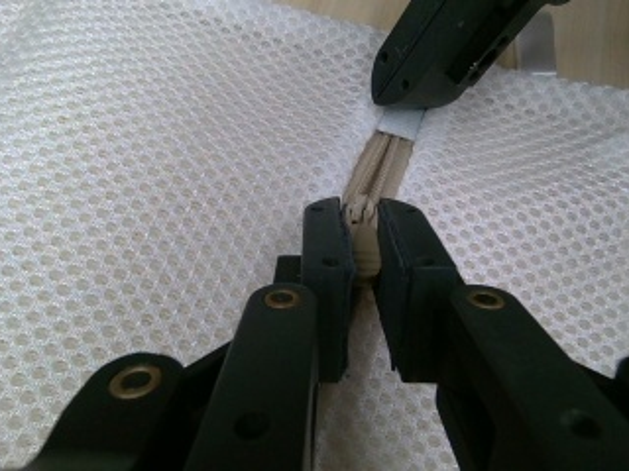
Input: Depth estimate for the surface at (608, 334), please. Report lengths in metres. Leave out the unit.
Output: 0.113
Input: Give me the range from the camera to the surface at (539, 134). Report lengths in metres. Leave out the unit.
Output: 0.132
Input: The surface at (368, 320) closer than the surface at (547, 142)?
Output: Yes
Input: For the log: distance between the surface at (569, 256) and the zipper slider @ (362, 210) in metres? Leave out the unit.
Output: 0.066
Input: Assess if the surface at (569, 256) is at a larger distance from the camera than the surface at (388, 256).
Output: Yes
